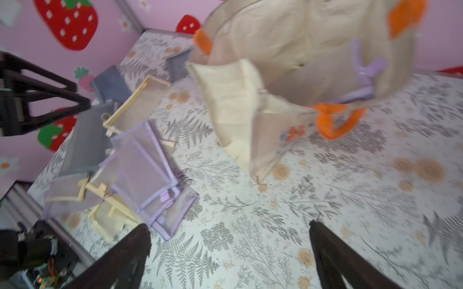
[INFO] gripper-frame vertical shift to the canvas bag at (x=267, y=43): 4.3 inches up
[INFO] the canvas bag at (x=267, y=43) sideways correction: 3.4 inches right
[INFO] fingertip-to-fern-print table cloth at (x=378, y=182) distance: 15.4 inches
[INFO] jaw tips to the canvas bag at (x=267, y=43) forward along the tool axis: 14.7 inches
